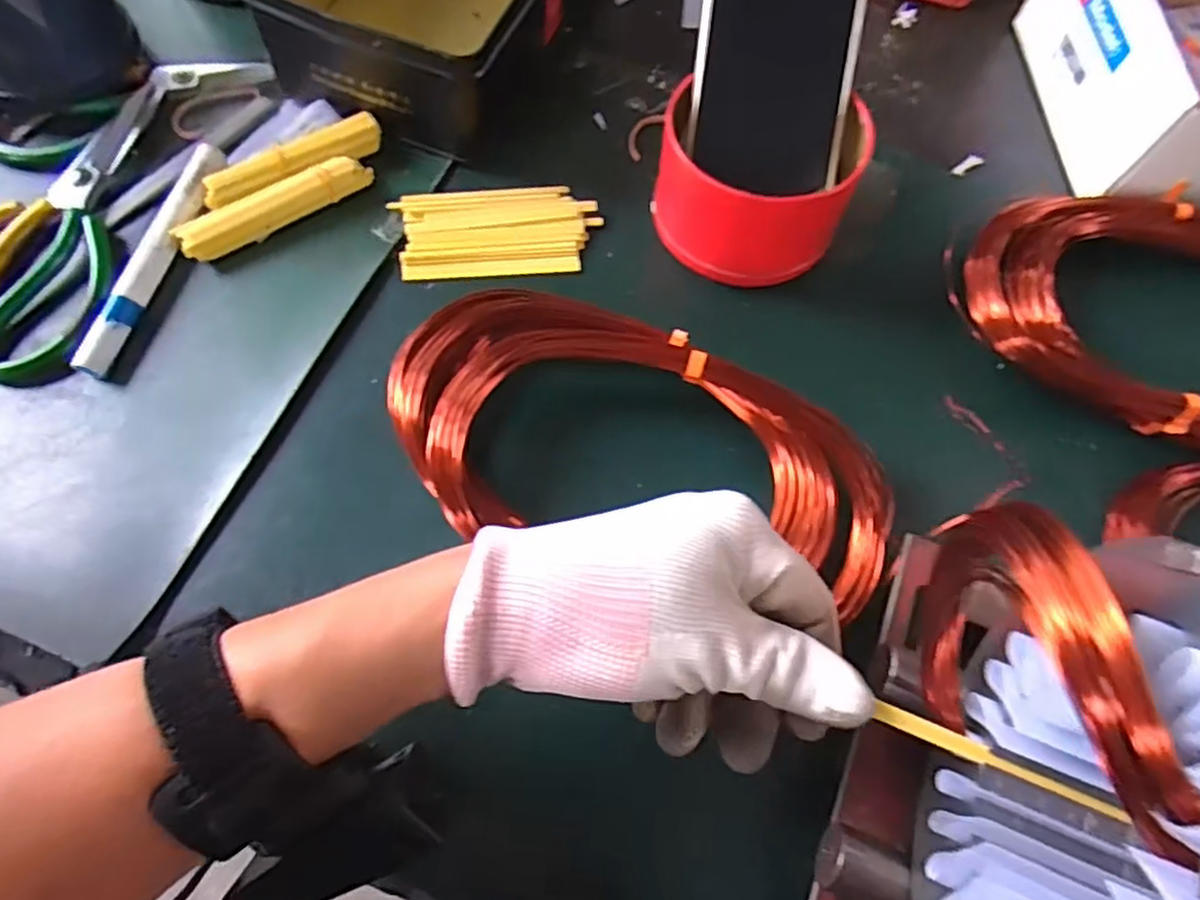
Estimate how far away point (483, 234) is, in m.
0.38
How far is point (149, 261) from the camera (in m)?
0.35
